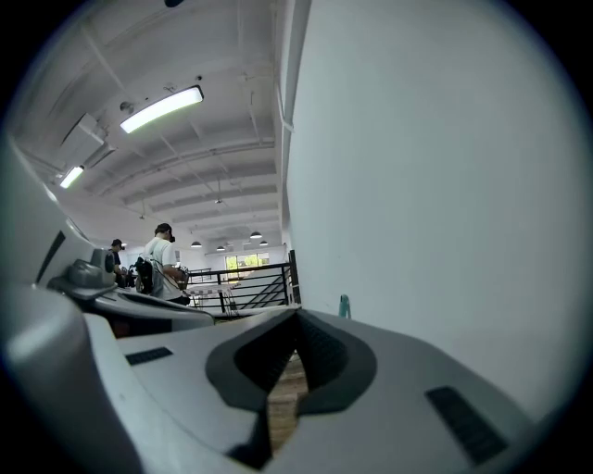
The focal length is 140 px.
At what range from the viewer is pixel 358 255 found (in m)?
0.297

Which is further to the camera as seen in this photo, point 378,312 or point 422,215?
point 378,312

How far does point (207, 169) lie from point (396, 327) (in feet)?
13.798

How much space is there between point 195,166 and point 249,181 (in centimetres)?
156.9

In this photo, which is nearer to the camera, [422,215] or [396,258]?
[422,215]

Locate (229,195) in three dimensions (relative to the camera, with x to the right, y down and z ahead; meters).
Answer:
(-2.222, -1.348, 4.234)

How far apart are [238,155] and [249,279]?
3011 millimetres

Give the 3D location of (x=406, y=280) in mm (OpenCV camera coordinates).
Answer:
(151, 61, 159)

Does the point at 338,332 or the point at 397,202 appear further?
the point at 397,202

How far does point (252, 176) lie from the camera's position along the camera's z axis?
3542 millimetres

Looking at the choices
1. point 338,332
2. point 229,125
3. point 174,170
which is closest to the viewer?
point 338,332

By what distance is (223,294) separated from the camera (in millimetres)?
2532

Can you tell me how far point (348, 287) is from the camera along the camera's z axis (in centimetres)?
35.0

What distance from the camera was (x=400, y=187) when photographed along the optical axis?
15.8 centimetres

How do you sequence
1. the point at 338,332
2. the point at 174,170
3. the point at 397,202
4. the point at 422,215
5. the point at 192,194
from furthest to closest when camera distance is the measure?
the point at 192,194 → the point at 174,170 → the point at 397,202 → the point at 422,215 → the point at 338,332

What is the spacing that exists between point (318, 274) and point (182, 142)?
10.781ft

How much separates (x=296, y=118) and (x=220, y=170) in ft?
10.756

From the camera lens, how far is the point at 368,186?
233mm

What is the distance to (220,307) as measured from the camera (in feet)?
8.470

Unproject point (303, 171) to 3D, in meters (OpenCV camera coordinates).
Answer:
(0.038, -0.390, 0.791)

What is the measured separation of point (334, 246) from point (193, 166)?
3.862 meters

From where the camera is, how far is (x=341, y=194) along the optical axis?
1.152 feet

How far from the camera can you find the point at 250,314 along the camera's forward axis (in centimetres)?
232.7
